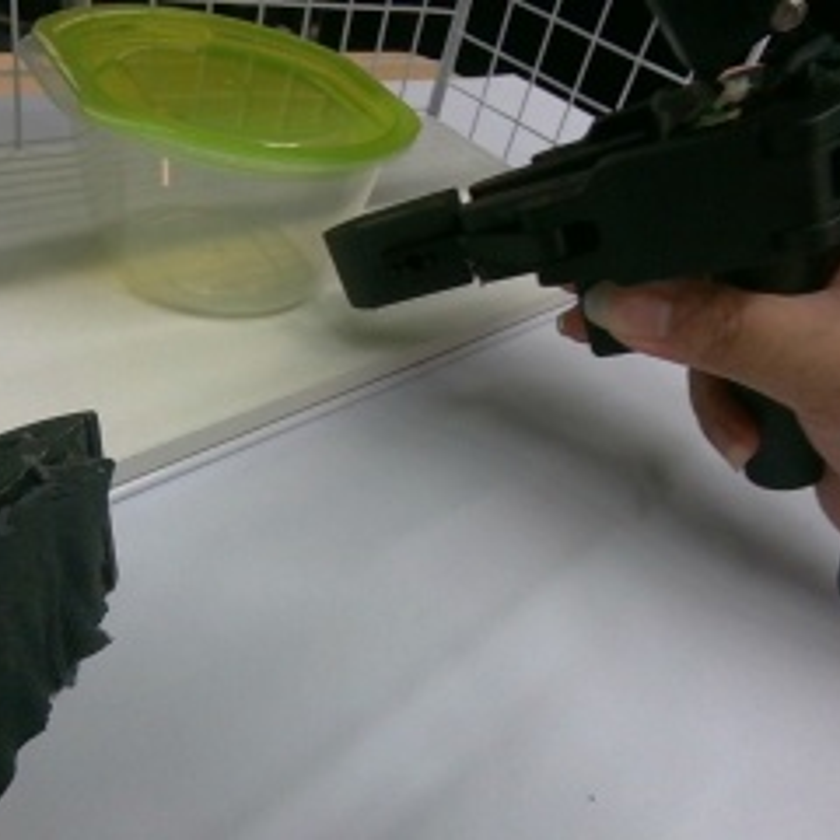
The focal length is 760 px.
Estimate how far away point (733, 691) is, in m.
0.202
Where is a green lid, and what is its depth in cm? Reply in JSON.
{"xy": [201, 82], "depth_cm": 24.2}
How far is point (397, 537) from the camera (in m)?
0.210
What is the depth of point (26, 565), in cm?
7.1
